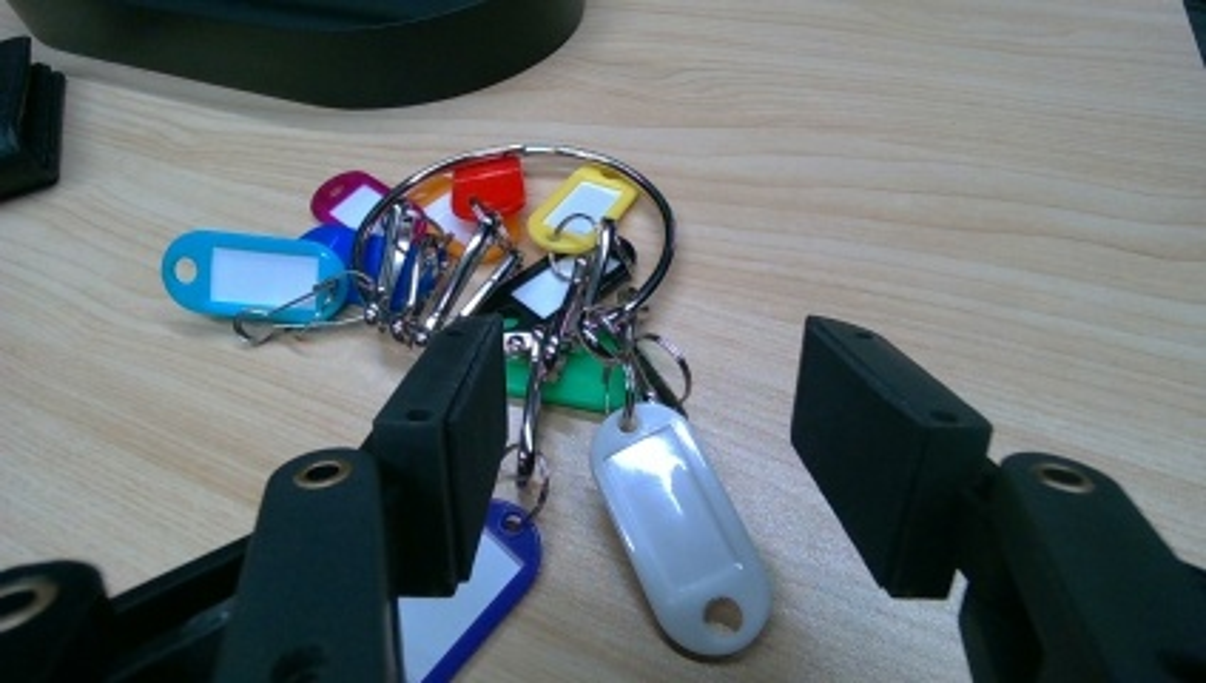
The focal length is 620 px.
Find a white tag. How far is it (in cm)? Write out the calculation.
Location: (701, 573)
Edge pixels: (631, 554), (730, 504)
Apparent span = sqrt((730 - 631)^2 + (554 - 504)^2) = 111 px
Real span ≈ 2.1 cm
Distance from the camera = focal length * real span / apparent span = 620 * 2.1 / 111 = 11.7 cm
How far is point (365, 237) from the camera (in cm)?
17.4
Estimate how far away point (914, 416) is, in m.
0.070
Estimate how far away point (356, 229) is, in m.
0.182
